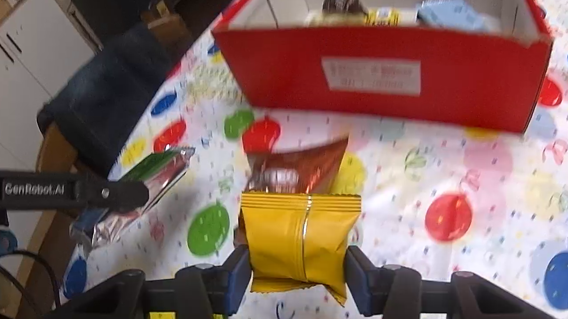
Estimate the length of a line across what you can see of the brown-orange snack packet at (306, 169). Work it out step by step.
Physical span: about 6.7 cm
Endpoints: (249, 179), (339, 164)
Apparent span = sqrt((339 - 249)^2 + (179 - 164)^2) = 91 px
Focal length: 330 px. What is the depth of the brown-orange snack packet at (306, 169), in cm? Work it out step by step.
Distance from the camera = focal length * physical span / apparent span = 330 * 6.7 / 91 = 24.3 cm
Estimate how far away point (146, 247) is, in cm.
29.3
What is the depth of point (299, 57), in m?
0.261
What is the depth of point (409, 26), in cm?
19.8
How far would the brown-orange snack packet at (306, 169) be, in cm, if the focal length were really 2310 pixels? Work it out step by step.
Distance from the camera = focal length * physical span / apparent span = 2310 * 6.7 / 91 = 170.1 cm
